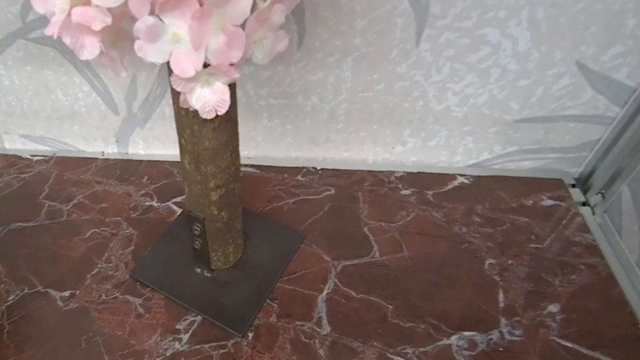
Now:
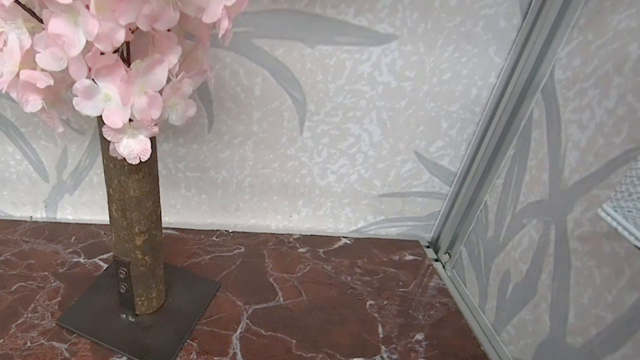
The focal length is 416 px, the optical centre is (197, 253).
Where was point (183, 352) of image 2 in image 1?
[262, 314]
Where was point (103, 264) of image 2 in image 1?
[177, 209]
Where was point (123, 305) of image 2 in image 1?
[198, 259]
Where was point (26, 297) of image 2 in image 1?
[100, 245]
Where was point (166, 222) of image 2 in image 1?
[245, 157]
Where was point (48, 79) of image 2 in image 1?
[105, 17]
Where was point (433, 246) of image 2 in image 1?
[581, 184]
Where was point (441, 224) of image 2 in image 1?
[598, 157]
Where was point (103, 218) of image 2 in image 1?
[177, 153]
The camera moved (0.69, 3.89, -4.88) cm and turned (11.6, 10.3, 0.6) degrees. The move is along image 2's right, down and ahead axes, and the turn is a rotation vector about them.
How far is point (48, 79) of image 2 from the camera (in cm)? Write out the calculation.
Match in image 1: (105, 17)
Lens distortion: small, but non-square pixels can throw off triangulation
Depth by eye ≈ 29.5 cm
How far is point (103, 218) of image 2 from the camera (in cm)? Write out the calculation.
Match in image 1: (177, 153)
Lens distortion: small, but non-square pixels can throw off triangulation
Depth by eye ≈ 64.6 cm
